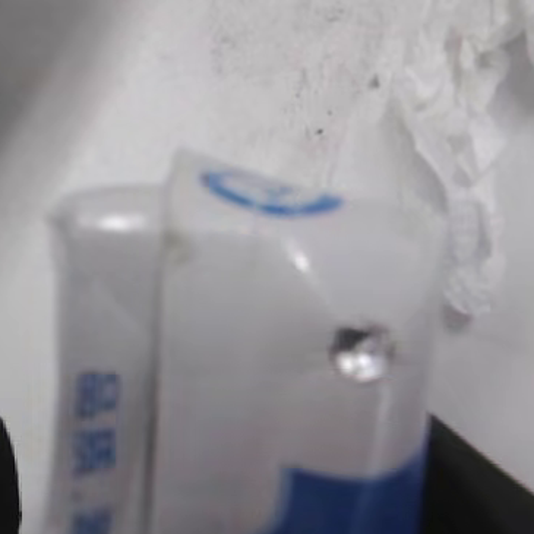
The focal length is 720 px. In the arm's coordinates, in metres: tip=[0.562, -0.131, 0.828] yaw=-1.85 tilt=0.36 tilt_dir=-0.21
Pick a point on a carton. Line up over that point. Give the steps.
Carton: at (253, 483)
Spot straight below the gripper: (205, 475)
Gap right in the picture ≈ 0.005 m
Gap up in the picture ≈ 0.016 m
Picture right, in the arm's axes = (cos(yaw), sin(yaw)) = (cos(-1.85), sin(-1.85)) = (-0.276, -0.961)
Picture up, in the arm's axes = (-sin(yaw), cos(yaw)) = (0.961, -0.276)
Move = gap right × picture right + gap up × picture up = 0.005 × (-0.276, -0.961) + 0.016 × (0.961, -0.276) = (0.014, -0.009) m
New position = tip + move = (0.562, -0.131) + (0.014, -0.009) = (0.576, -0.140) m
Length of the move = √(0.014² + (-0.009)²) = 0.017 m
Lined up before the move (within 0.02 m)? 0.017 < 0.02, so yes
